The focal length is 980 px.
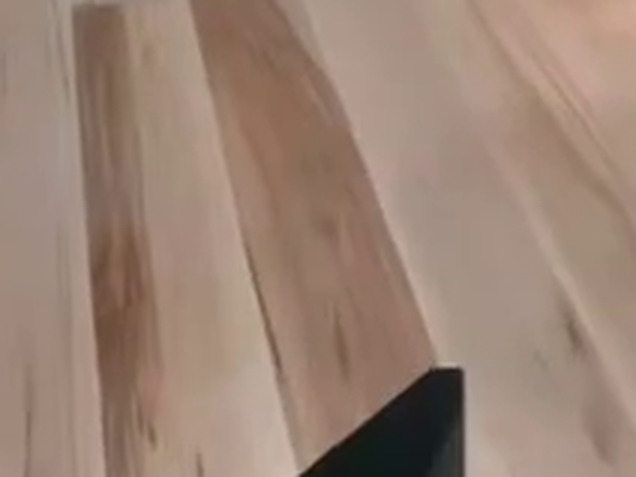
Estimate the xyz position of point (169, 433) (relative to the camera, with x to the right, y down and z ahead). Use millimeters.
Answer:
(-36, 49, 256)

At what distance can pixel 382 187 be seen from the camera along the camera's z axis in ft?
1.050

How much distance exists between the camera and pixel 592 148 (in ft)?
1.088

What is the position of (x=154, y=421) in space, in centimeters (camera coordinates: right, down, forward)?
(-4.0, 4.7, 26.0)

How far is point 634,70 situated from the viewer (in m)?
0.364

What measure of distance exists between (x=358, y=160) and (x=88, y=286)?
9.5 cm

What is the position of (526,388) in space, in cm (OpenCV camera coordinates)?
(5.7, 4.1, 26.0)

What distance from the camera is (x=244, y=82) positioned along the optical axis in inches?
14.34

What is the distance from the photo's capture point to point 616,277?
0.943ft

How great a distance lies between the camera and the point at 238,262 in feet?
0.981

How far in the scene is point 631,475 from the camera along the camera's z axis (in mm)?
238

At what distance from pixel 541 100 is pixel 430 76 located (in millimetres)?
43

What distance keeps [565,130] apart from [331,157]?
8.4 cm

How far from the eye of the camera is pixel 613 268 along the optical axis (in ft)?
0.950

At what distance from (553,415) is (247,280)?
0.098 meters

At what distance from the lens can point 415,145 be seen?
0.336 meters

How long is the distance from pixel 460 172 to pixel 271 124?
6.9 cm

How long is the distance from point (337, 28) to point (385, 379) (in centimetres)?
17.3
